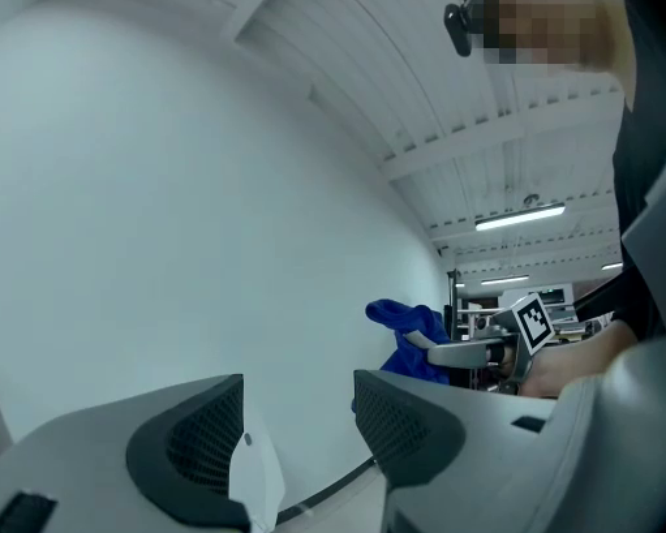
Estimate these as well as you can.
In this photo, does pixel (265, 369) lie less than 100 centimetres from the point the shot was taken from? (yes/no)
yes
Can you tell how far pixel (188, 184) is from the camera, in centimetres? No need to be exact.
52 centimetres
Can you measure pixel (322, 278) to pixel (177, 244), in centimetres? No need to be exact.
57 centimetres
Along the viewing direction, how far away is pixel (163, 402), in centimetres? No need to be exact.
4 centimetres
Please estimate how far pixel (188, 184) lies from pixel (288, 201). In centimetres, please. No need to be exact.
41 centimetres
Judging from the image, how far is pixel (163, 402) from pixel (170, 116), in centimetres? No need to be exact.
91 centimetres
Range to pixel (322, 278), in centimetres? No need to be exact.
85 centimetres
